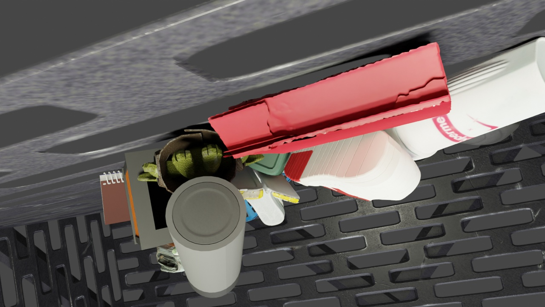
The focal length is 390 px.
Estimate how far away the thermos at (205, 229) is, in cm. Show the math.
Edges: (205, 176), (205, 296)
Actual size across the view ≈ 15.4 cm
Size in the image = 296 − 176 = 120 px
Distance from the camera = focal length × actual size ÷ size in the image = 390 × 15.4 ÷ 120 = 50.0 cm
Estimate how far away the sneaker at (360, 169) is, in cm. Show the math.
Edges: (284, 167), (419, 168)
Actual size across the view ≈ 19.6 cm
Size in the image = √((419 − 284)² + (168 − 167)²) = 135 px
Distance from the camera = focal length × actual size ÷ size in the image = 390 × 19.6 ÷ 135 = 56.6 cm
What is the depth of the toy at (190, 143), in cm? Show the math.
Edges: (156, 182), (243, 165)
Actual size across the view ≈ 11.7 cm
Size in the image = √((243 − 156)² + (182 − 165)²) = 89 px
Distance from the camera = focal length × actual size ÷ size in the image = 390 × 11.7 ÷ 89 = 51.3 cm
